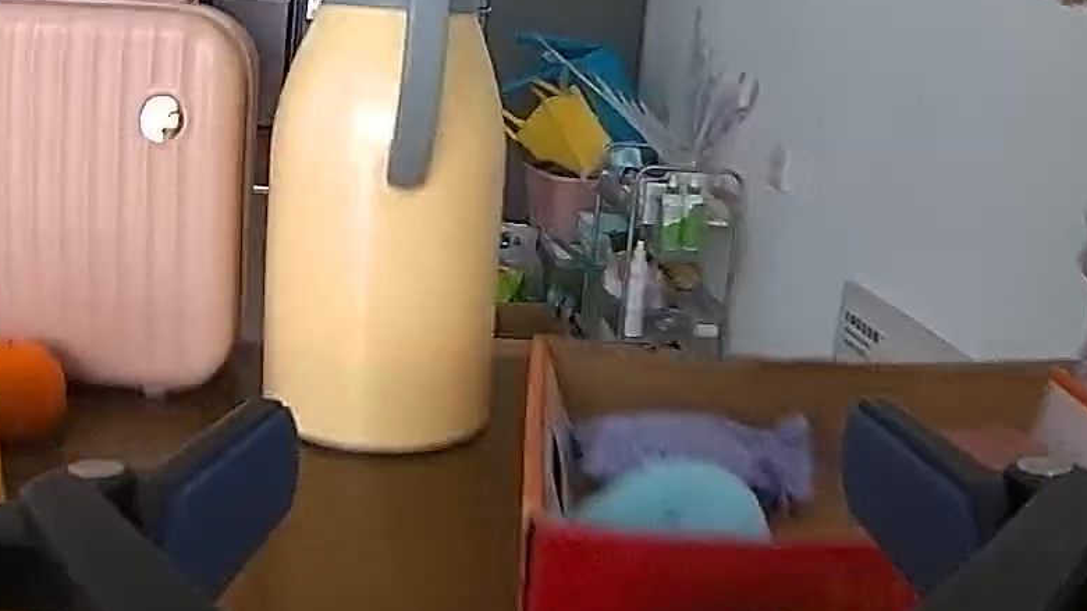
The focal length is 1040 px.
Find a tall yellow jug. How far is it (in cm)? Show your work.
Position in the image: (390, 114)
Endpoints: (272, 167), (501, 180)
Size in the image = sqrt((501 - 272)^2 + (180 - 167)^2) = 229 px
Physical size: about 13.0 cm
Distance = focal length * physical size / size in the image = 1040 * 13.0 / 229 = 59.0 cm
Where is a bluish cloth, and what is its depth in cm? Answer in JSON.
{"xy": [770, 459], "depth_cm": 53.6}
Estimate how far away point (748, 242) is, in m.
2.281
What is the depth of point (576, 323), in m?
2.615
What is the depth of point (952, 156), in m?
1.476
